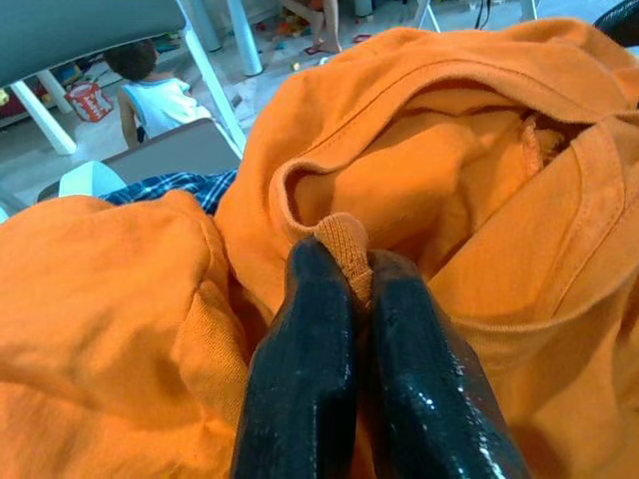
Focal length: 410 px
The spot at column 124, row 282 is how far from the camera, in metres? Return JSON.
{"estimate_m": 0.131}

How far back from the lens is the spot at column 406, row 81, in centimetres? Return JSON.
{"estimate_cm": 14.2}

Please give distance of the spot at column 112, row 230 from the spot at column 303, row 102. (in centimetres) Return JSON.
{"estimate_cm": 8.6}

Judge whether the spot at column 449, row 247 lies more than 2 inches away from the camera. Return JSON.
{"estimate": true}

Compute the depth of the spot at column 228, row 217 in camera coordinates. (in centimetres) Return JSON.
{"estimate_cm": 14.9}

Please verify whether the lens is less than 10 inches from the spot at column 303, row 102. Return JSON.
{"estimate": true}

